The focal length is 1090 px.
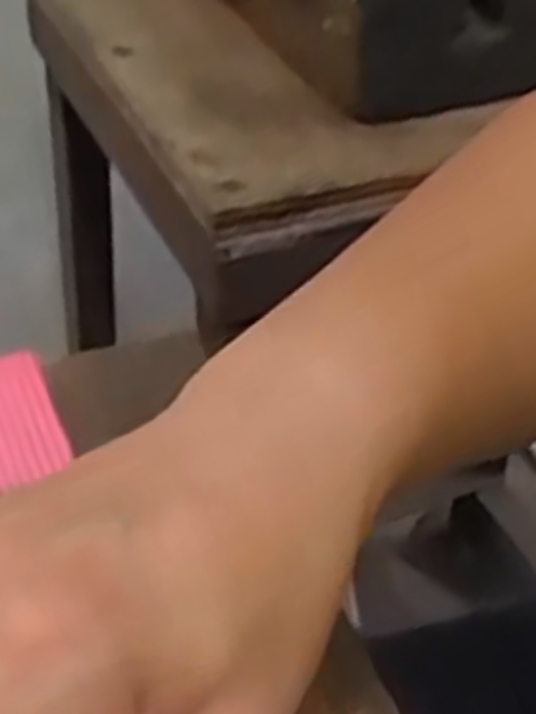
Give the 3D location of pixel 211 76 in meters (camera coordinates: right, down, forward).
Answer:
(-0.029, -0.141, 0.580)

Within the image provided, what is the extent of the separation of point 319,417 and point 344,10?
0.326m

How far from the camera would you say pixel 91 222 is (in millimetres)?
813

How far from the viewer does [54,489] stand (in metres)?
0.205

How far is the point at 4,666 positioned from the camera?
16.9cm

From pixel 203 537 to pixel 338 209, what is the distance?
312 millimetres

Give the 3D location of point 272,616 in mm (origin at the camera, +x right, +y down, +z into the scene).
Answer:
(1, 47, 194)

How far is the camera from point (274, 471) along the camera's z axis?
0.691ft

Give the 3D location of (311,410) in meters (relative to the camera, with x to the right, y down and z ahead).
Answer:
(0.009, 0.011, 0.229)

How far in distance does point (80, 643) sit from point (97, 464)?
0.170 ft

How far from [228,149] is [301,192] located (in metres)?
0.047

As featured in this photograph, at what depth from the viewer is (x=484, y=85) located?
543mm

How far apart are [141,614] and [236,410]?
0.198 ft

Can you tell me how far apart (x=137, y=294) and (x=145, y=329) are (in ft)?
0.097

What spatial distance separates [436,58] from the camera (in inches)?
20.79

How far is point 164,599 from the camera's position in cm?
18.2

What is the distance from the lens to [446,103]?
0.541m

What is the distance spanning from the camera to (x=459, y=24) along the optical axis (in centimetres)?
52.5
